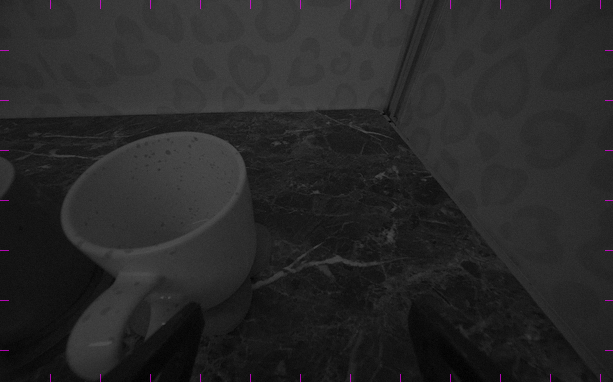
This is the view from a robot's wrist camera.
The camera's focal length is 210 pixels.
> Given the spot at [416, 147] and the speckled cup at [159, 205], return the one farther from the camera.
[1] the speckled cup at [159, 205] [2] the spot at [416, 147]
[2]
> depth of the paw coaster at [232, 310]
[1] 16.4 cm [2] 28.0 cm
[1]
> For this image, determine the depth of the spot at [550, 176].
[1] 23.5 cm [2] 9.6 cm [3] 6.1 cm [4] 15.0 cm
[1]
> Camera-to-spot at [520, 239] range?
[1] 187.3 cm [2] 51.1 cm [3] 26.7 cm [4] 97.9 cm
[3]
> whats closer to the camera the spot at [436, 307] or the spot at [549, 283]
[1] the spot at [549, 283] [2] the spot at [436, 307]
[2]
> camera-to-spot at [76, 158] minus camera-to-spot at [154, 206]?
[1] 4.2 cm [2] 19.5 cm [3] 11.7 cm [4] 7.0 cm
[3]
